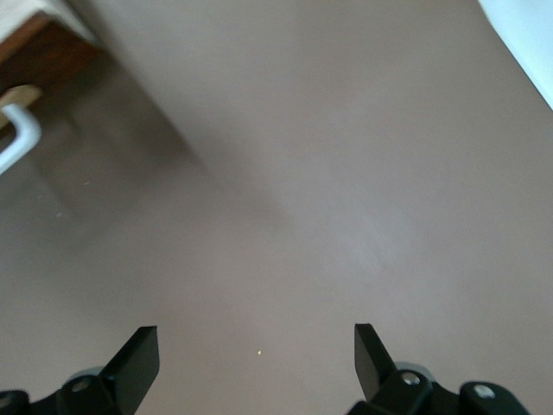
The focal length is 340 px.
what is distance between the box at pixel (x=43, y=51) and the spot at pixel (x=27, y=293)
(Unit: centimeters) 30.6 centimeters.
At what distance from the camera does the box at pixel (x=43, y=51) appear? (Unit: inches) 12.0 inches.
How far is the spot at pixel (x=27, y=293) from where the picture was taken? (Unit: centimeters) 43.2 centimeters.
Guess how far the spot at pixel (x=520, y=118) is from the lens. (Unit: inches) 16.3 inches.
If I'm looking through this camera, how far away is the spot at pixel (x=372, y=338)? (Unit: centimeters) 13.2 centimeters.
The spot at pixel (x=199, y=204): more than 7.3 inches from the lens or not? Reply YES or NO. YES.
